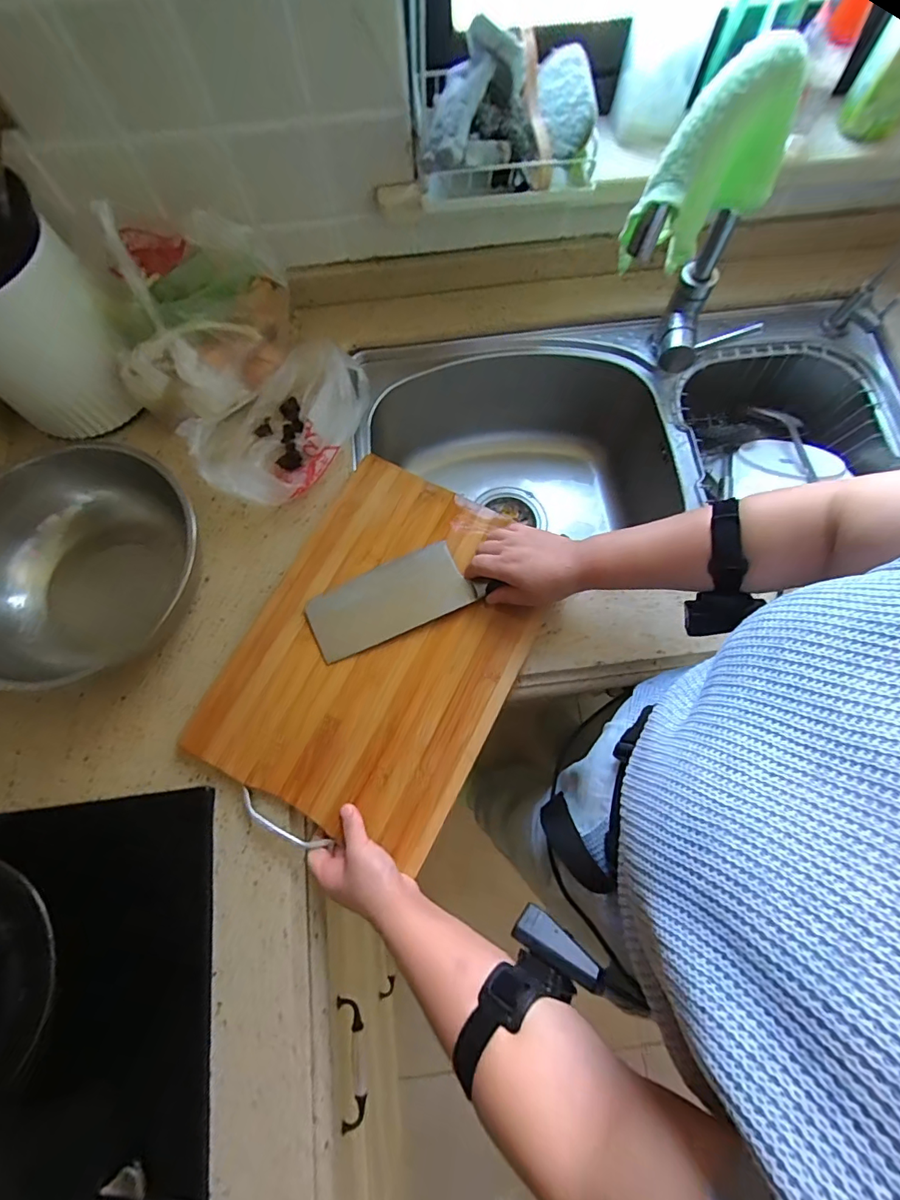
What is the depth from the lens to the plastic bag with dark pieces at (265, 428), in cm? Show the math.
Edge pixels: (205, 481), (364, 374)
True size parallel to the image plane ≈ 23.6 cm
Size in pixels = √((364 − 205)² + (481 − 374)²) = 192 px
Focal length ≈ 480 px
Distance = focal length × true size ÷ size in pixels = 480 × 23.6 ÷ 192 = 59.0 cm
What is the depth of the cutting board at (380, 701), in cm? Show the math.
Edge pixels: (454, 494), (294, 811)
True size parallel to the image plane ≈ 39.5 cm
Size in pixels = √((454 − 294)² + (811 − 494)²) = 355 px
Distance = focal length × true size ÷ size in pixels = 480 × 39.5 ÷ 355 = 53.4 cm
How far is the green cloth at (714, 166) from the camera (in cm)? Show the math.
Edge pixels: (774, 30), (623, 273)
True size parallel to the image plane ≈ 25.2 cm
Size in pixels = √((774 − 623)² + (273 − 30)²) = 286 px
Distance = focal length × true size ÷ size in pixels = 480 × 25.2 ÷ 286 = 42.3 cm
